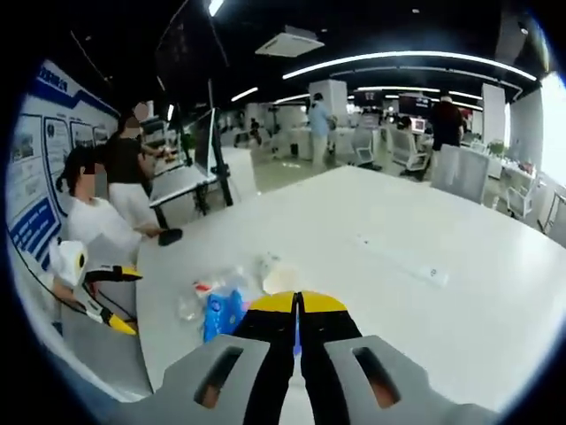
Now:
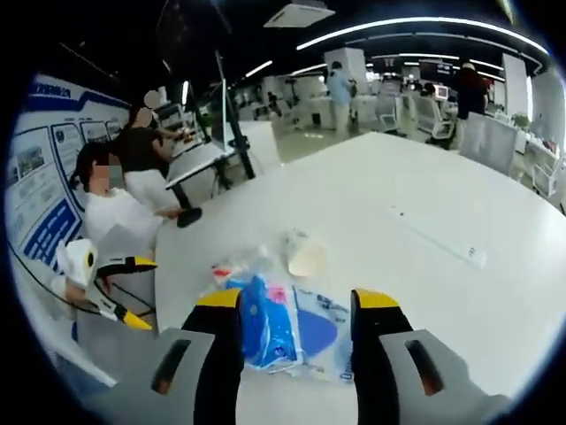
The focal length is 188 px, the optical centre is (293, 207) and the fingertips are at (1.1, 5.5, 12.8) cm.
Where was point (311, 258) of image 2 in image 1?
[283, 278]
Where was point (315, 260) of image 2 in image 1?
[286, 280]
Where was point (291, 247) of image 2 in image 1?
[264, 268]
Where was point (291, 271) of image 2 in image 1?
[265, 288]
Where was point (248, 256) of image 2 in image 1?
[225, 274]
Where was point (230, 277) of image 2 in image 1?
[211, 292]
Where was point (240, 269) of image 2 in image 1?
[218, 285]
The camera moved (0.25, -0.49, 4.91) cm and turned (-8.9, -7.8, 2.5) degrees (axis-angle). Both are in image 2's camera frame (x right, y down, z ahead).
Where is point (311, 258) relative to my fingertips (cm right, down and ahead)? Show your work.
Same point in image 1: (283, 278)
Lens distortion: too large to triangulate
Estimated depth ≈ 31.1 cm
Right of the camera ≈ 3.1 cm
Down from the camera ≈ 8.7 cm
Offset = (right, down, depth) - fingertips = (3.1, 8.7, 31.1) - (1.1, 5.5, 12.8) = (2.0, 3.2, 18.3) cm
Would the fingertips close on that exact spot? no
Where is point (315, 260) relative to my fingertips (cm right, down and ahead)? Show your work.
Same point in image 1: (286, 280)
Lens distortion: too large to triangulate
Estimated depth ≈ 31.9 cm
Right of the camera ≈ 3.8 cm
Down from the camera ≈ 9.4 cm
Offset = (right, down, depth) - fingertips = (3.8, 9.4, 31.9) - (1.1, 5.5, 12.8) = (2.7, 3.9, 19.1) cm
Would the fingertips close on that exact spot? no
